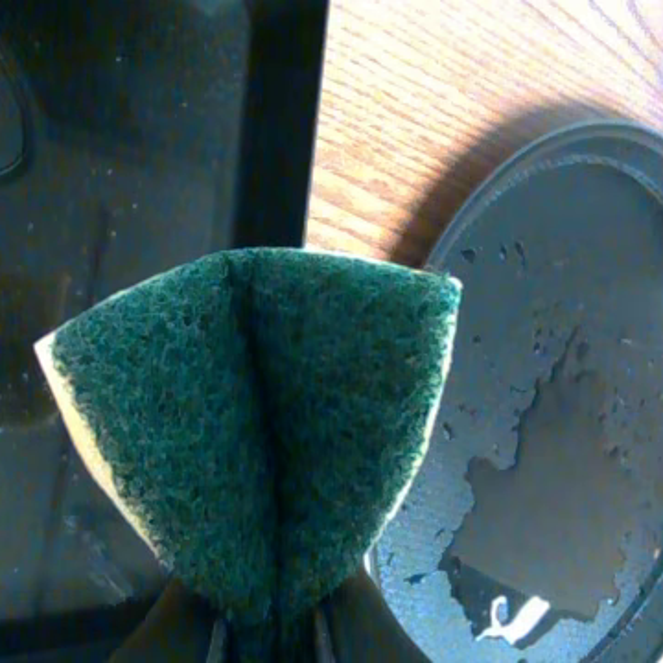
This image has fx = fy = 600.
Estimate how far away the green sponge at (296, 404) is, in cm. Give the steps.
Real size: about 4.6 cm
Edges: (184, 266), (388, 518)
Size in pixels = sqrt((388 - 184)^2 + (518 - 266)^2) = 324 px
Depth = focal length * real size / size in pixels = 600 * 4.6 / 324 = 8.5 cm
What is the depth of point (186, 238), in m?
0.228
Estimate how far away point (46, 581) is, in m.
0.214
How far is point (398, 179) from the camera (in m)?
0.280
